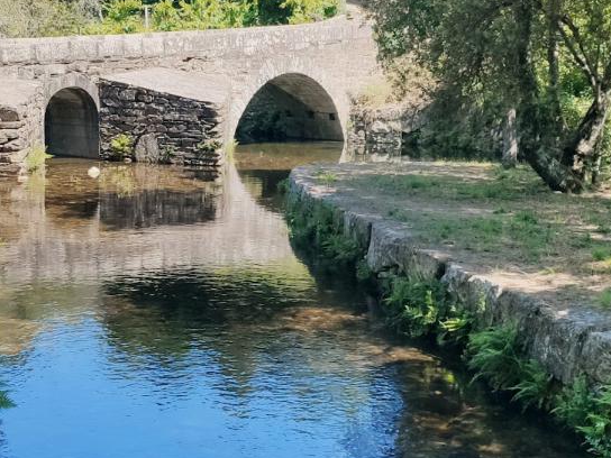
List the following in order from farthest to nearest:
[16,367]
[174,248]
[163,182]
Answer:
[163,182]
[174,248]
[16,367]

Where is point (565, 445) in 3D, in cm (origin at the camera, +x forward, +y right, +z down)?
(837, 187, 155)

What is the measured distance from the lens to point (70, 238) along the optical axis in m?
17.1

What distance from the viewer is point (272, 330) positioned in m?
11.9

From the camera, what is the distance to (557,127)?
1627 centimetres

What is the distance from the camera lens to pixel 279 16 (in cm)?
4231

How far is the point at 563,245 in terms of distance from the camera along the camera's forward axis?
12113 mm

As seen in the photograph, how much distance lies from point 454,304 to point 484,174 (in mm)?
9892

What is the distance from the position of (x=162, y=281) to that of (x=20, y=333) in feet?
9.64

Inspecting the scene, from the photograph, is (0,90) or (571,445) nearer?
(571,445)

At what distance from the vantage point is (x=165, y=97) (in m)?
26.9

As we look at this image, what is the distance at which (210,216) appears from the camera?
19672 millimetres

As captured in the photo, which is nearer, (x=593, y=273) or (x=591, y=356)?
(x=591, y=356)

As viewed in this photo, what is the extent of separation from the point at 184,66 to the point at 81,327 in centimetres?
1775

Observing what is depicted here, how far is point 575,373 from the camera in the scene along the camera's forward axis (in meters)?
8.53

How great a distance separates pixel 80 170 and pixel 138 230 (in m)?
8.18

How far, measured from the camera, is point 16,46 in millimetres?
25174

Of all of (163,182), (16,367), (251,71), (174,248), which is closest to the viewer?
(16,367)

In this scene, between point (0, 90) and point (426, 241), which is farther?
point (0, 90)

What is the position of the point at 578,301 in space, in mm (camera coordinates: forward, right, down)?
(9277, 2191, 579)

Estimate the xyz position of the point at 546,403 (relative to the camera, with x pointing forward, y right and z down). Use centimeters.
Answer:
(900, 187, 135)

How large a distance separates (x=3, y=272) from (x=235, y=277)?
2.89 meters

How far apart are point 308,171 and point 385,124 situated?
454 inches
